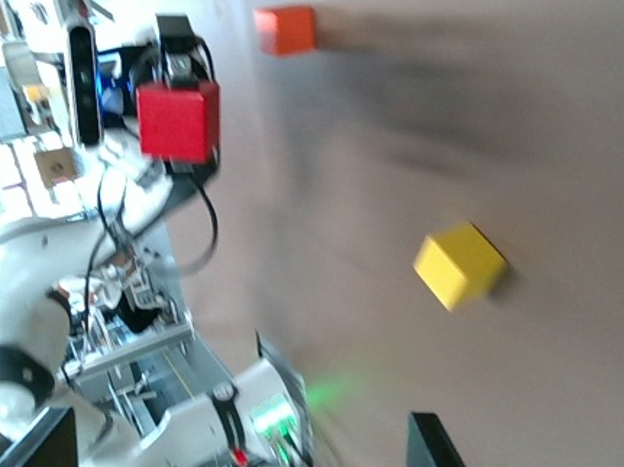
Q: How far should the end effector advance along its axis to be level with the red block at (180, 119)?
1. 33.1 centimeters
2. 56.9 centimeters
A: 1
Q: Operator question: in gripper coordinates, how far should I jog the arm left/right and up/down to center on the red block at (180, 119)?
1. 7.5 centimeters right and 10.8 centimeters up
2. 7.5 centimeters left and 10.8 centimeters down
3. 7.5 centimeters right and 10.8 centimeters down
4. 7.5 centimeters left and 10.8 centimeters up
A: 4
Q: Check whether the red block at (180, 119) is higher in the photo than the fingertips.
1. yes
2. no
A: 1
